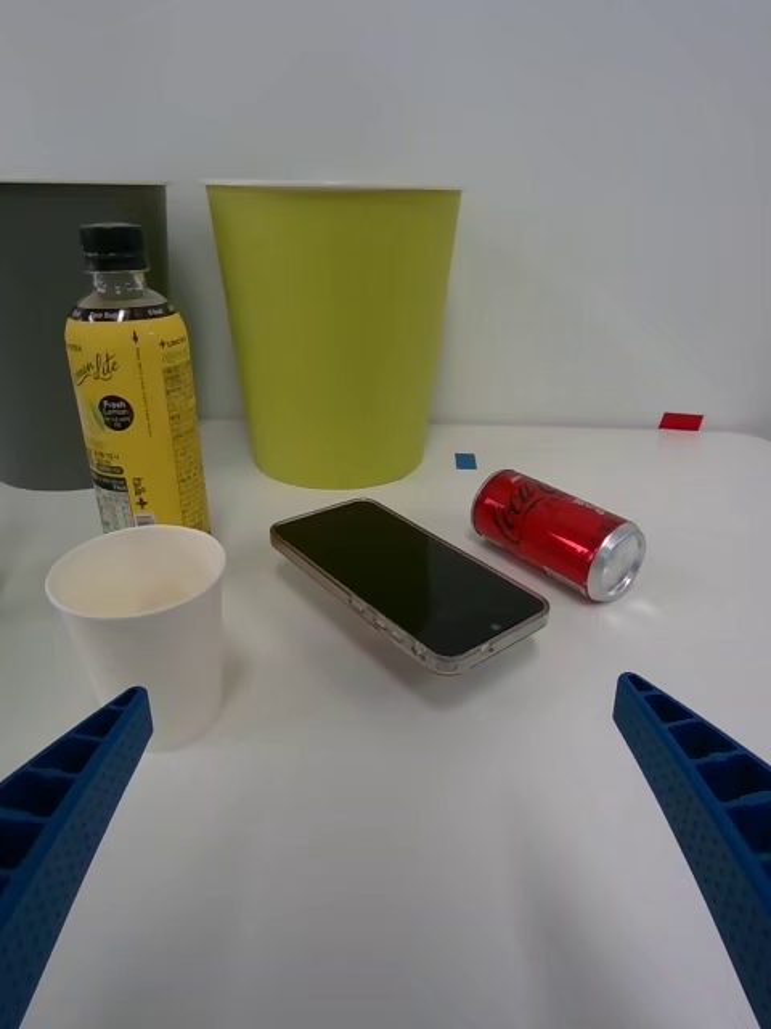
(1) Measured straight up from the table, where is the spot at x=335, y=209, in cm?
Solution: 21.3 cm
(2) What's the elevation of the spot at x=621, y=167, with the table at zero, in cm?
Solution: 24.9 cm
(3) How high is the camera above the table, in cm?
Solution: 22.6 cm
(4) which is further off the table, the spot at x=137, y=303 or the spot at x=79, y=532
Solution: The spot at x=137, y=303
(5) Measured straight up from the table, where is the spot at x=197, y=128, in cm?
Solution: 27.0 cm
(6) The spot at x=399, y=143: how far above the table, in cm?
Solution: 26.3 cm
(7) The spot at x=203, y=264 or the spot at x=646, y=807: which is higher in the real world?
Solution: The spot at x=203, y=264
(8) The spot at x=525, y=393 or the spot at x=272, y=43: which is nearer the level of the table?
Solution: The spot at x=525, y=393
